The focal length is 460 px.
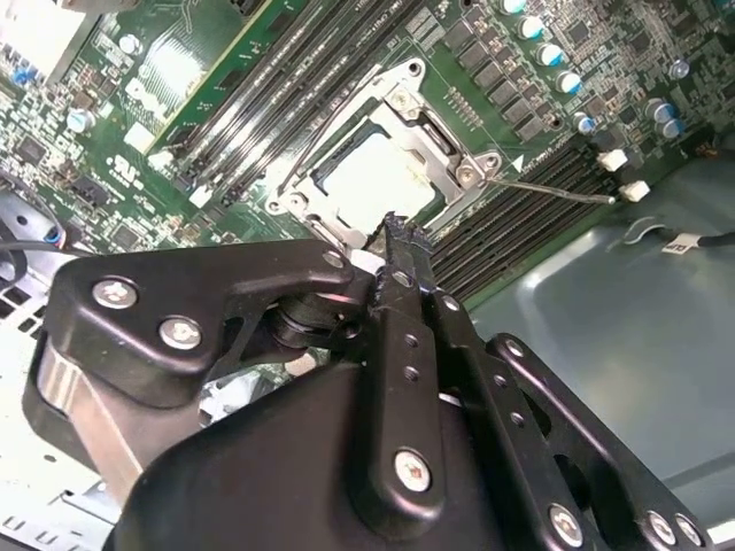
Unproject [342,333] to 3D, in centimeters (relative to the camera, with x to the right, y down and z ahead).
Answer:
(-0.6, 1.5, 11.3)

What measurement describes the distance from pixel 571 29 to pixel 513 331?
13.6 cm

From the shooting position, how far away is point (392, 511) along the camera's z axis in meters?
0.057

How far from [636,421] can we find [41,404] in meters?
0.169

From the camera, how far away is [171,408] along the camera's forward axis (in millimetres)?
69

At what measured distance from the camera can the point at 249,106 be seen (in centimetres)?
20.4

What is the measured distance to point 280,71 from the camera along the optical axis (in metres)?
0.196

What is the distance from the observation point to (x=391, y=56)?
19.4cm

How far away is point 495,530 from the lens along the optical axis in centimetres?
6.7

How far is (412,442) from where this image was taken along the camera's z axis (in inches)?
2.62

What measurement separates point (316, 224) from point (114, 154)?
104mm

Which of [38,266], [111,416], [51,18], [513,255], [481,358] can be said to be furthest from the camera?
[38,266]

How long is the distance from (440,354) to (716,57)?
188 mm

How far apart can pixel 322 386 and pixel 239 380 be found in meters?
0.262

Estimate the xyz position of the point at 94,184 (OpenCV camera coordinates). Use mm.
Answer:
(-137, -45, 229)

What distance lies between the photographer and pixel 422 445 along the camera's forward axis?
6.7 cm

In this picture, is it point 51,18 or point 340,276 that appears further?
point 51,18

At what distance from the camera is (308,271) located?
105 mm

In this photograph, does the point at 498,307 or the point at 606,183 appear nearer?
the point at 606,183

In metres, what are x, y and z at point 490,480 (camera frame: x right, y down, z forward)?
(0.021, 0.034, 0.074)

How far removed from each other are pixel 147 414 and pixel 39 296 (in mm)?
272

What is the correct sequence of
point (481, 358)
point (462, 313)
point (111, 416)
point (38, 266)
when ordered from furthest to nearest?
point (38, 266) → point (462, 313) → point (481, 358) → point (111, 416)
